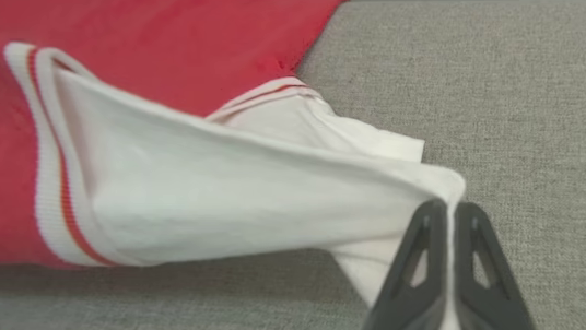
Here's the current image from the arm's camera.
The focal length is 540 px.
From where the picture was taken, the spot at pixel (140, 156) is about 5.4 inches away.
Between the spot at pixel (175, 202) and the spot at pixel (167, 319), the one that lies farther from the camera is the spot at pixel (167, 319).
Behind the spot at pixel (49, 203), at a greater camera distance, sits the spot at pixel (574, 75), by 2.4 inches.
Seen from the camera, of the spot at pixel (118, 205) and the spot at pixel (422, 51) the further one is the spot at pixel (422, 51).
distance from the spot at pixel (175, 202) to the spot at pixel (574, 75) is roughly 6.5 inches
